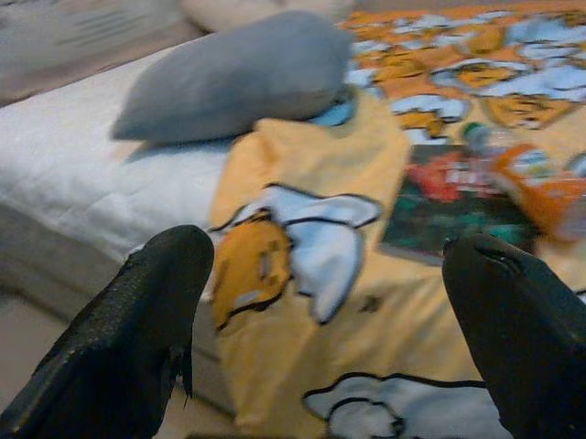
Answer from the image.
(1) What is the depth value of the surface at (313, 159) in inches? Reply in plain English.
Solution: From the look of it, the surface at (313, 159) is 18.1 in from the camera.
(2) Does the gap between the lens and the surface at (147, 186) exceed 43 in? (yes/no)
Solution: No.
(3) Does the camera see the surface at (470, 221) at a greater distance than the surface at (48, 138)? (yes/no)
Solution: No.
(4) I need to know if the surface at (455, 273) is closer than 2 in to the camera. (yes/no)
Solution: No.
